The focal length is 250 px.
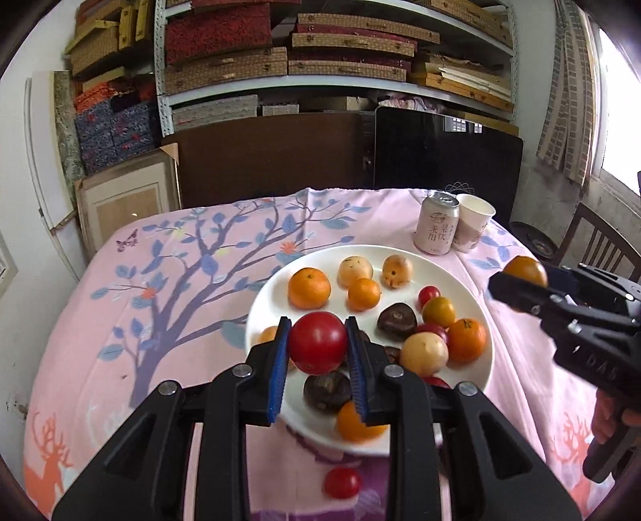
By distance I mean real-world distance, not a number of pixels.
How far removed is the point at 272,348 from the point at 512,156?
1580 mm

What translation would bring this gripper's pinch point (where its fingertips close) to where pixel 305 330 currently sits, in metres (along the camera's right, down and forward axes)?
(-0.004, -0.007, -0.027)

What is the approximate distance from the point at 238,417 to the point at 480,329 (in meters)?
0.237

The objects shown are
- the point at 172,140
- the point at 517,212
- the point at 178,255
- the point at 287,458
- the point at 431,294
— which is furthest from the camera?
the point at 517,212

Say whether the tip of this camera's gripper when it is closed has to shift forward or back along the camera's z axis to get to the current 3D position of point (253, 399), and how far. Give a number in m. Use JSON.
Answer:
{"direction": "back", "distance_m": 0.068}

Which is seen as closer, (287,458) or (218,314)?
(287,458)

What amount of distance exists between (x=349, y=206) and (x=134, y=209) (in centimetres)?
101.0

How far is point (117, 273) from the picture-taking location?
0.333 m

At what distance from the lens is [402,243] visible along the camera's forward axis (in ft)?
1.302

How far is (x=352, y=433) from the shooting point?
143mm

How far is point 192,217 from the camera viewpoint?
465 millimetres

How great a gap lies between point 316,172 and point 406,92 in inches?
23.97

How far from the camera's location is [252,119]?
2.898ft

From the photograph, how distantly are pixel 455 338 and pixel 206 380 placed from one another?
0.249 meters

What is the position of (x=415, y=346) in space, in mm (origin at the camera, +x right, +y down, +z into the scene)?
(77, 65, 174)

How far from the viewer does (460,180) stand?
105.0 centimetres

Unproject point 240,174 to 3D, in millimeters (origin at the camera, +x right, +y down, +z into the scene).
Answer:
(-330, -390, 992)

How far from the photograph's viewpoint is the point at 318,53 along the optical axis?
777 mm

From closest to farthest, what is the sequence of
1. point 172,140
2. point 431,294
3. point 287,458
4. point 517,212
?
point 287,458, point 431,294, point 172,140, point 517,212

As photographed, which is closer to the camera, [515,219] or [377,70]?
[377,70]

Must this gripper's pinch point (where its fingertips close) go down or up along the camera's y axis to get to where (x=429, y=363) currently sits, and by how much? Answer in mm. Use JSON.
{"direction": "down", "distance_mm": 43}

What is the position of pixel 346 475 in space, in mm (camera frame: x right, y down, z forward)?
(21, 152, 128)

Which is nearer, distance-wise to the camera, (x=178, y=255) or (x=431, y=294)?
(x=431, y=294)

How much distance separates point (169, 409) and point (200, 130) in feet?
3.665

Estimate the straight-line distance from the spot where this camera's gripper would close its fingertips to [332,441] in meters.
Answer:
0.094

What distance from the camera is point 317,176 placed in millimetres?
1054

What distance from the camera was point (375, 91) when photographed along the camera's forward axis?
968mm
